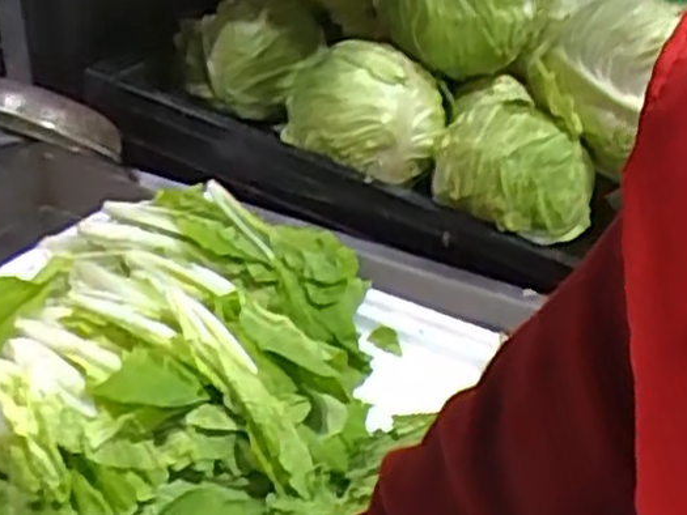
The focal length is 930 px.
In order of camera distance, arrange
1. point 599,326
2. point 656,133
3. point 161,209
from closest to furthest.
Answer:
point 656,133
point 599,326
point 161,209

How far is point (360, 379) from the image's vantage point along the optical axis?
2.780 feet

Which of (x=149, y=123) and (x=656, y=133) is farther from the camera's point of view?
(x=149, y=123)

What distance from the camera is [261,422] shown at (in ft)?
2.127

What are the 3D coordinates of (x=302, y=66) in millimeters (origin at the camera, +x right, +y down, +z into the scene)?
(-50, -236, 1145)

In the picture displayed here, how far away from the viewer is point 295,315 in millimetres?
828

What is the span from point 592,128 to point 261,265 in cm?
38.6

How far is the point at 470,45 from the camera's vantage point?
111.1 cm

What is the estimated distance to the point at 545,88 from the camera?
0.978 metres

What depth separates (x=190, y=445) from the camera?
65.4cm

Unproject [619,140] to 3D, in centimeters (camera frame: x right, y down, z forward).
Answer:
(29.1, -12.3, 97.5)

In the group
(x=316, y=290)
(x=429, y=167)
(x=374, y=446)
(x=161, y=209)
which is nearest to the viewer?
(x=374, y=446)

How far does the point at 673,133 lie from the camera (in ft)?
0.662

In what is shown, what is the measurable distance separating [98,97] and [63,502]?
0.704 meters

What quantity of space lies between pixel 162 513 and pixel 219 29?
74.4 centimetres

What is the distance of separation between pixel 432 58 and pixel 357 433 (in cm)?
52.3

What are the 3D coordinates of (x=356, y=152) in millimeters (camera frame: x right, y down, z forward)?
(14, -116, 1025)

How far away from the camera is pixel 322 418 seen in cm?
78.1

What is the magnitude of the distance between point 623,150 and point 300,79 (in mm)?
398

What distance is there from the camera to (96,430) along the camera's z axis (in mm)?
614

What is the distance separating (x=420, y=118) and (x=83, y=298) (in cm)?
47.4

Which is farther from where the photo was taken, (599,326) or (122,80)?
(122,80)

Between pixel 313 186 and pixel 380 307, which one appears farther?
pixel 313 186
